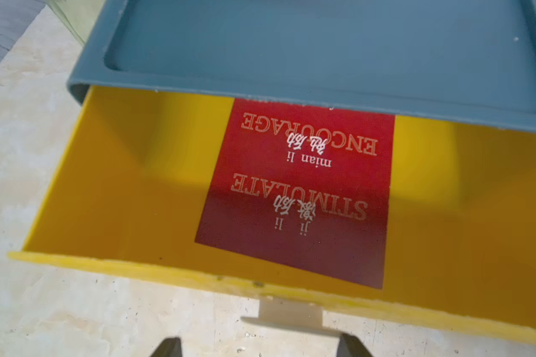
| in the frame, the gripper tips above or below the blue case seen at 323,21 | below |
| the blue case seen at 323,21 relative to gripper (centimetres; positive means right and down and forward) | [2.5, -8.9, 7.3] |
